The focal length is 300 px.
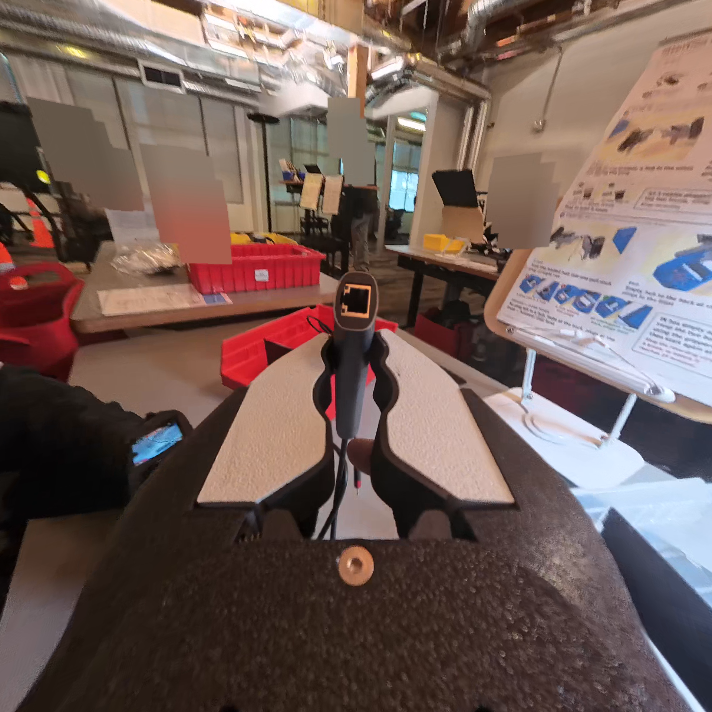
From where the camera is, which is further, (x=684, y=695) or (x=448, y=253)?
(x=448, y=253)

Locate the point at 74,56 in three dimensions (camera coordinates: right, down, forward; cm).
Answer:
(-426.3, -453.2, 452.1)

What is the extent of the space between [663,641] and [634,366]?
273 mm

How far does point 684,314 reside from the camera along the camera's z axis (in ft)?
1.15

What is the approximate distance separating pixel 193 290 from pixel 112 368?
0.38 meters

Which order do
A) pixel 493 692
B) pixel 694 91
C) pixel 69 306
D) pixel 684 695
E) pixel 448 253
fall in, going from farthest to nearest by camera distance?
pixel 448 253
pixel 69 306
pixel 694 91
pixel 684 695
pixel 493 692

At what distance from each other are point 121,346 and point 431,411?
2.678 ft

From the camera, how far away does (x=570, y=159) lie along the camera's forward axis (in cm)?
377.2

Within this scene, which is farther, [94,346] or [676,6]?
[676,6]

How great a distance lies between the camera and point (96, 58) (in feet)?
15.22

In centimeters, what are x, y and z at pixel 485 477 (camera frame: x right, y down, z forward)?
(2.9, 2.8, 6.8)

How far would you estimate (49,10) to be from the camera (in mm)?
3575

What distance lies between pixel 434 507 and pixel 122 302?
957 mm

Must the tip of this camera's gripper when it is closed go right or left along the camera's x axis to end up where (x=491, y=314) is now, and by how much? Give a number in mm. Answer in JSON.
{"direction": "right", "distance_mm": 244}

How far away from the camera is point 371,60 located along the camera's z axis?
408.3 centimetres

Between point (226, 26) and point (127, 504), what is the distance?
6.21 metres

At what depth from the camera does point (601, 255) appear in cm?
42.4

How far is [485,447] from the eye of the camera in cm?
7.5

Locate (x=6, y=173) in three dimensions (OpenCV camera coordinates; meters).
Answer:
(-4.250, -2.219, 3.636)

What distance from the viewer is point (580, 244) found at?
0.45 metres

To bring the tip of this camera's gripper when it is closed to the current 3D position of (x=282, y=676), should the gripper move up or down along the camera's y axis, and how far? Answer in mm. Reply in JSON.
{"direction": "down", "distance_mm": 50}

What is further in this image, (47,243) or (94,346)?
(47,243)

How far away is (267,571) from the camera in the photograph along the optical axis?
0.05m

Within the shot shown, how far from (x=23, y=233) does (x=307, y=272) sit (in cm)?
588.6

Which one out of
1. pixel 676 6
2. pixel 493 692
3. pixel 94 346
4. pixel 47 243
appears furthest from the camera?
pixel 47 243

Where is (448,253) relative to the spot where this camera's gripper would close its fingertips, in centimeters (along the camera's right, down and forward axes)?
(72.5, -79.4, 219.4)

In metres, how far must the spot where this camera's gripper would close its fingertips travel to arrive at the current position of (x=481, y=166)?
5.84
